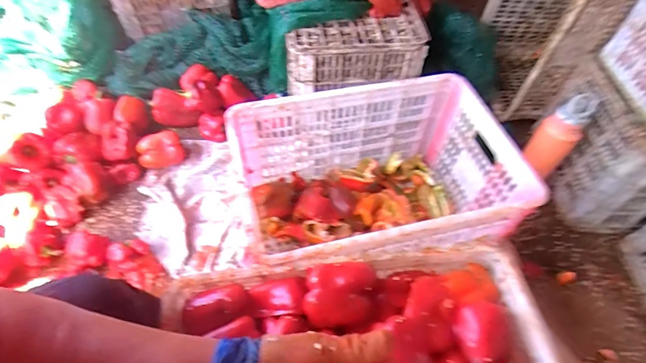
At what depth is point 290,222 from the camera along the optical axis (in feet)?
2.950

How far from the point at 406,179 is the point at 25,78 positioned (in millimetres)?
1095

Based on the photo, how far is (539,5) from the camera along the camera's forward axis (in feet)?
4.033

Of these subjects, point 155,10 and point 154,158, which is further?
point 155,10

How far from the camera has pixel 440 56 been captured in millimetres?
1098

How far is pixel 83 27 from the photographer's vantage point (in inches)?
43.14

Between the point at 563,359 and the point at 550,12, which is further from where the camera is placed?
the point at 550,12

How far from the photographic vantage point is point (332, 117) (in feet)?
2.768

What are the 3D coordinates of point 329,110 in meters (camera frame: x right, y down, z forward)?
(0.014, -0.154, 0.824)

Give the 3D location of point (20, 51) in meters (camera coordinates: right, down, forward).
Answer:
(-0.839, -0.360, 1.058)

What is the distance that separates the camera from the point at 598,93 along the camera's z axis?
0.856m

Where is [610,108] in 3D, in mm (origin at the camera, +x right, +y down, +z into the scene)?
(633, -161, 842)

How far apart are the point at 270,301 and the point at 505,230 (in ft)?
1.463

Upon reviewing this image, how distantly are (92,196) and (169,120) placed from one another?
287 mm

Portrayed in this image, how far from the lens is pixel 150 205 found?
0.932 m

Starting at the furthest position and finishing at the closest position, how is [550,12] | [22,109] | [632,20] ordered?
1. [550,12]
2. [22,109]
3. [632,20]

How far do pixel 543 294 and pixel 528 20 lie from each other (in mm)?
911

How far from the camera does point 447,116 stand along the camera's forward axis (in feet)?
2.918

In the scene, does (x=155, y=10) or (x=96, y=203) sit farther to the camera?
(x=155, y=10)

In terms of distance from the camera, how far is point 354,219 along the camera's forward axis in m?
0.872

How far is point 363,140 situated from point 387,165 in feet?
0.350

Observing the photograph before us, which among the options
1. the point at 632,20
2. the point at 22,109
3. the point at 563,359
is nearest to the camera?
the point at 563,359

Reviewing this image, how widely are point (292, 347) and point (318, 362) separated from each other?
0.94 inches
